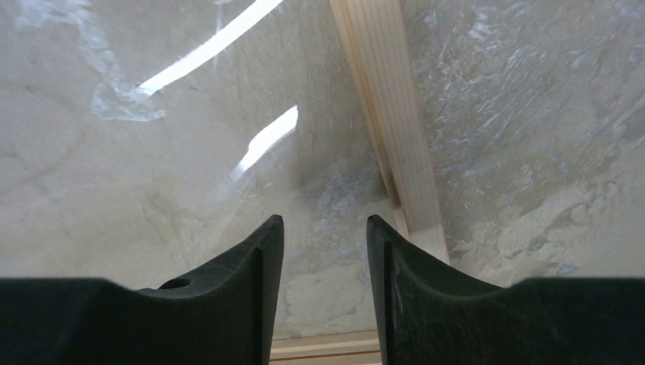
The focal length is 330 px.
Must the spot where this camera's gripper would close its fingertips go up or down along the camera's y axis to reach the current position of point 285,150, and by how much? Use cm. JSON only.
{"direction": "up", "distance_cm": 3.2}

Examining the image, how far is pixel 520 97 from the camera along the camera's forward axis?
12.5 centimetres

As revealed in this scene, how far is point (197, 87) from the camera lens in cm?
13.2

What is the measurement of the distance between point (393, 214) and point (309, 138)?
0.058m

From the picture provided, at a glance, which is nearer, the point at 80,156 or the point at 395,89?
the point at 395,89

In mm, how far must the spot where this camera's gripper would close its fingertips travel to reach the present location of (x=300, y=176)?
24

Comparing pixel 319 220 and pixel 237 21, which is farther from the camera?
pixel 319 220

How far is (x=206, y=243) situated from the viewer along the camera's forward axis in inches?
7.42

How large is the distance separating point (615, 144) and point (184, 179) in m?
0.190

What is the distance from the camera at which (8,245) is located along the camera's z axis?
0.204m

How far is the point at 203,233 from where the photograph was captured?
0.603 feet

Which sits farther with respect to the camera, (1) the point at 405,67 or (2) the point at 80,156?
(2) the point at 80,156

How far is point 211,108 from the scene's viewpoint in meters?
0.137

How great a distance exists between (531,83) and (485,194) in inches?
2.07

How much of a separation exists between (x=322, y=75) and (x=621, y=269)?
18.9cm

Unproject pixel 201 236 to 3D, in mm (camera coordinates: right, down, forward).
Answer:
(-72, 27, 186)

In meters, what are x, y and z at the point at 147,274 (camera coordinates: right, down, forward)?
(-0.117, 0.056, 0.211)

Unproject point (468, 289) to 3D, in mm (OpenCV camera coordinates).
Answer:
(29, 21, 68)

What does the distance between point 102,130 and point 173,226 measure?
0.200 ft

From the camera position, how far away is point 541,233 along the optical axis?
0.165 m

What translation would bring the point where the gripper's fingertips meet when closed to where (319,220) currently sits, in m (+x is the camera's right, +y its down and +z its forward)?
(-0.003, 0.001, 0.021)

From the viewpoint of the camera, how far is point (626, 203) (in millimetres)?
150

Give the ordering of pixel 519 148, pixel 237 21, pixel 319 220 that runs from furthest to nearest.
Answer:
pixel 319 220, pixel 519 148, pixel 237 21

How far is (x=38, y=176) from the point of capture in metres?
0.167

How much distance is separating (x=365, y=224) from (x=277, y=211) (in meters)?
0.046

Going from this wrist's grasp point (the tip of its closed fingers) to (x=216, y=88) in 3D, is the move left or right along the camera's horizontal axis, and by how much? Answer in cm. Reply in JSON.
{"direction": "left", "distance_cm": 4.3}

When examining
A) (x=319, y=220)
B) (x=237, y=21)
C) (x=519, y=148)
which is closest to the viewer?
(x=237, y=21)
